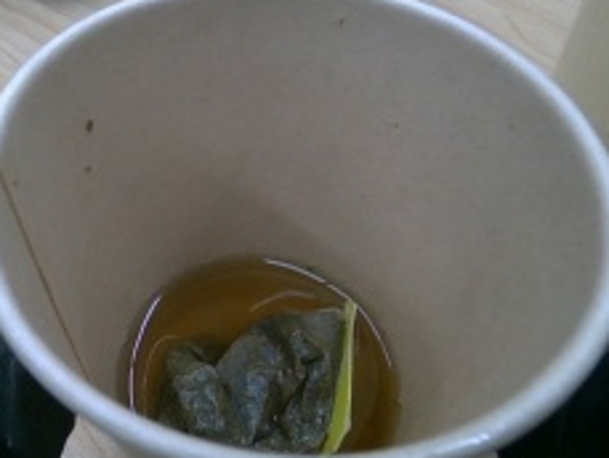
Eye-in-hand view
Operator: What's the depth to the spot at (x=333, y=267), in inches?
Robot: 5.1 inches.
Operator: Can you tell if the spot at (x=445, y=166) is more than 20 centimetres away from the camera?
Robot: No.
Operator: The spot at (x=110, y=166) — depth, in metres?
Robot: 0.088 metres.
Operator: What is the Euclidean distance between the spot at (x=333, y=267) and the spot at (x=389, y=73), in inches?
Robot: 2.0 inches.
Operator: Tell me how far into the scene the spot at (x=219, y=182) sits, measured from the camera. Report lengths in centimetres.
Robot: 11.1 centimetres.
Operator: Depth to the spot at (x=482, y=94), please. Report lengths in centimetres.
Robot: 8.5 centimetres.
